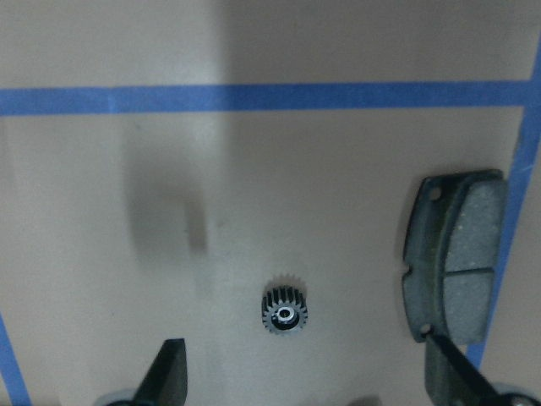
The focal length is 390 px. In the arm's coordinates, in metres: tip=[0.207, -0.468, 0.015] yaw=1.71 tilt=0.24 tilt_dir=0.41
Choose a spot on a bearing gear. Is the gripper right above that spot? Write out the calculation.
Bearing gear: at (284, 312)
Going straight down, the gripper lands at: (296, 310)
Error right in the image: about -0.005 m
Error up in the image: about -0.004 m
Image right, in the arm's axes = (cos(yaw), sin(yaw)) = (cos(1.71), sin(1.71)) = (-0.139, 0.990)
Image up, in the arm's axes = (-sin(yaw), cos(yaw)) = (-0.990, -0.139)
Move = error right * image right + error up * image up = -0.005 * (-0.139, 0.990) + (-0.004) * (-0.990, -0.139) = (0.005, -0.004) m
New position = tip + move = (0.207, -0.468) + (0.005, -0.004) = (0.212, -0.472) m
Distance to move = sqrt(0.005^2 + (-0.004)^2) = 0.006 m
Lined up (within 0.02 m)? 0.006 < 0.02, so yes
